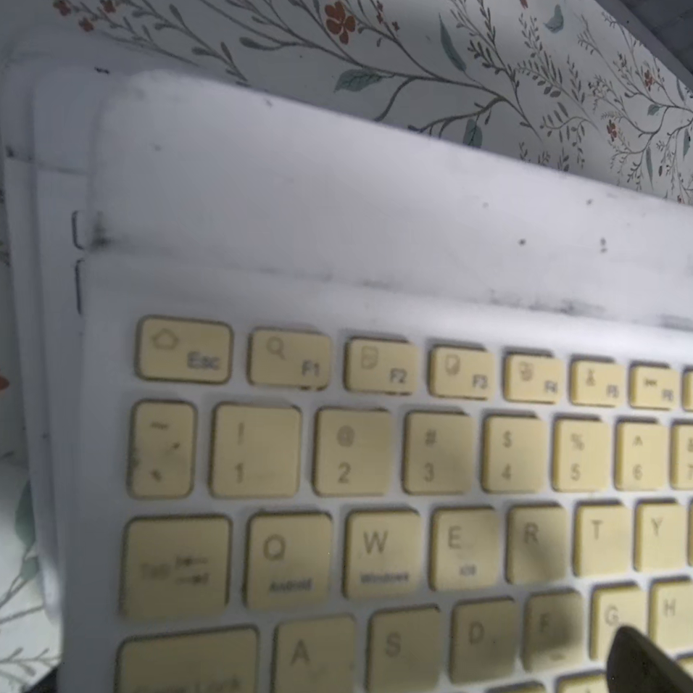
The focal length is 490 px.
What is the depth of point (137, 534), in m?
0.07
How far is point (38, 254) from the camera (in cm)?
13.1
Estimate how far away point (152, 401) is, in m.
0.07
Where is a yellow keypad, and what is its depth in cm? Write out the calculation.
Pixel: (380, 364)
Edge pixels: (345, 364), (418, 368)
Size in pixels = sqrt((418 - 345)^2 + (368 - 364)^2) = 73 px
Actual size: about 1.3 cm
Depth = focal length * actual size / size in pixels = 490 * 1.3 / 73 = 8.7 cm
